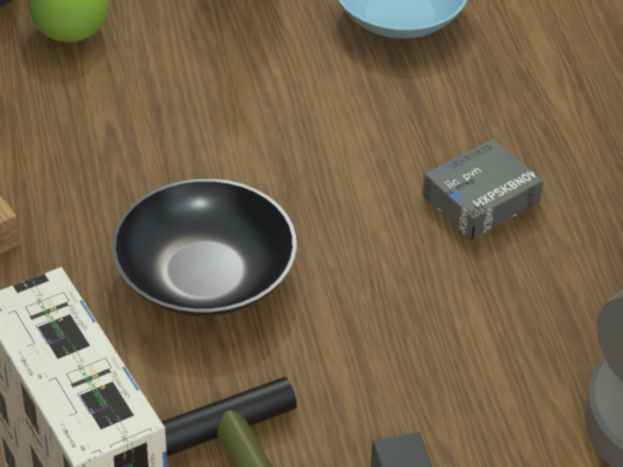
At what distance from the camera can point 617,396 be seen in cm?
136.5

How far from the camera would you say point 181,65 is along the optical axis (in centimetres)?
167.5

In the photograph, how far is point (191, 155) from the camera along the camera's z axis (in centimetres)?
159.1

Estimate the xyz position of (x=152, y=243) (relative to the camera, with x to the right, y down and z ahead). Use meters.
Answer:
(-0.134, 0.009, 1.501)

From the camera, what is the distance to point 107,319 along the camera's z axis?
145.4 cm

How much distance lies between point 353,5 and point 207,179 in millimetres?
299

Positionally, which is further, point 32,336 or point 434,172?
point 434,172

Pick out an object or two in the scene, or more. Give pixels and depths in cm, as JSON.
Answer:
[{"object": "bowl", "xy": [203, 246], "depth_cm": 150.8}, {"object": "hammer", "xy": [232, 422], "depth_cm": 135.1}]

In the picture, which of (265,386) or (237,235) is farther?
(237,235)

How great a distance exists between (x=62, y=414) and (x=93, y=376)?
0.119 feet

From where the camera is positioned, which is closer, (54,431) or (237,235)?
(54,431)

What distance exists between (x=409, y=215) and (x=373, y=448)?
28.0 cm

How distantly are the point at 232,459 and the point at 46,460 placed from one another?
0.661 feet

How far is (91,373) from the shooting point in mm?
1156

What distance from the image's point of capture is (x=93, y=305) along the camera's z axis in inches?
57.67

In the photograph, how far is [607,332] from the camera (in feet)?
4.243

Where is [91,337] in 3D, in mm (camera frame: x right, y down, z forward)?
(-145, 68, 1177)

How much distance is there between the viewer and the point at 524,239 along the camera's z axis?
5.010ft
